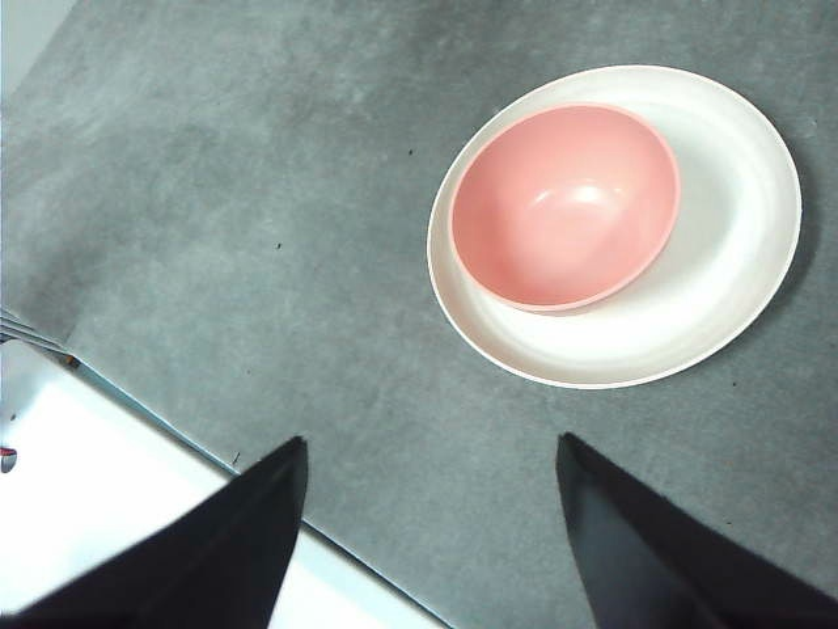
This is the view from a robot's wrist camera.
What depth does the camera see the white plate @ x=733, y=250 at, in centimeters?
32.2cm
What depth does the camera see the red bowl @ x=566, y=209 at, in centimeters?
37.4cm
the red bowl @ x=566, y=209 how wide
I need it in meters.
0.118m
